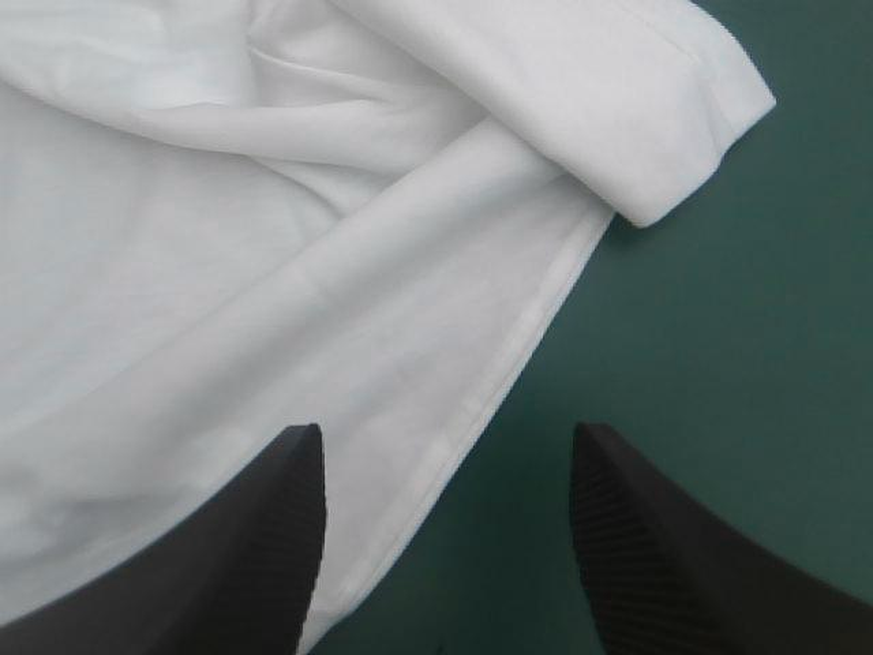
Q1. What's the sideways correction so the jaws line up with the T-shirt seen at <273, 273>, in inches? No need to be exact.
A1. 2in left

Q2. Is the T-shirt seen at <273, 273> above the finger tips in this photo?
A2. Yes

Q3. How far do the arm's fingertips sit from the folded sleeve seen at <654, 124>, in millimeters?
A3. Around 144mm

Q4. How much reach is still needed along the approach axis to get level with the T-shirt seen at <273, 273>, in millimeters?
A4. Around 123mm

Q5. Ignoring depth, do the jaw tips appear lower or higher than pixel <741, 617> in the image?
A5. Higher

